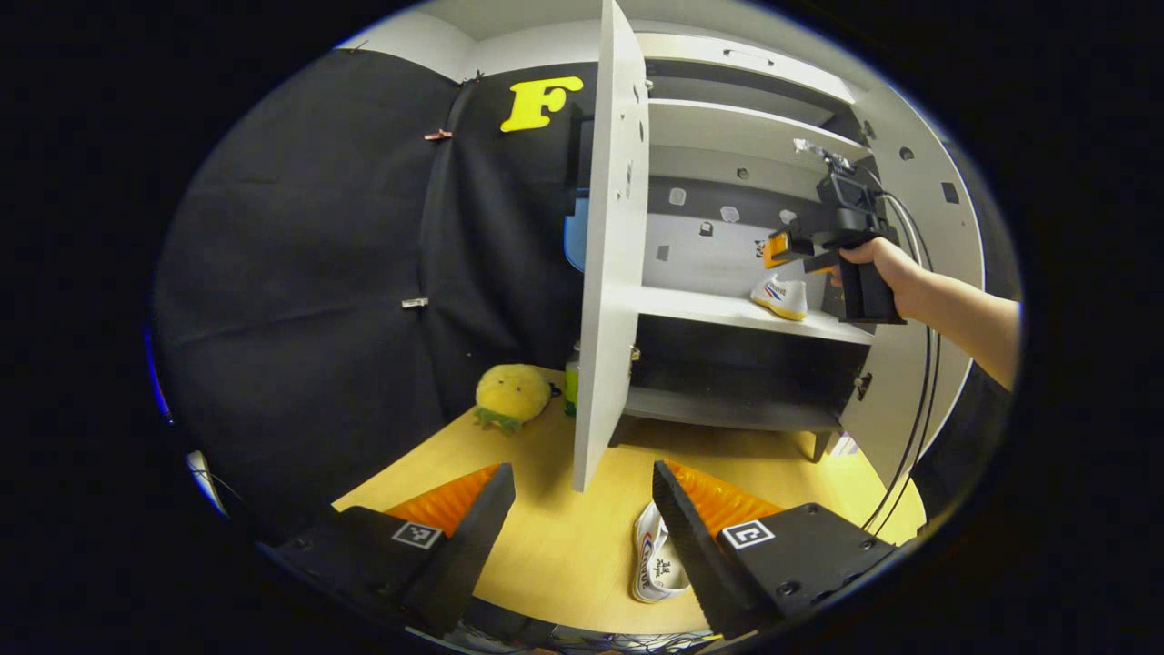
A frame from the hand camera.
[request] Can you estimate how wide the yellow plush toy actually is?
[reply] 6.0 inches.
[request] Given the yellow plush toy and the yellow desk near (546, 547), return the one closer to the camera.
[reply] The yellow desk.
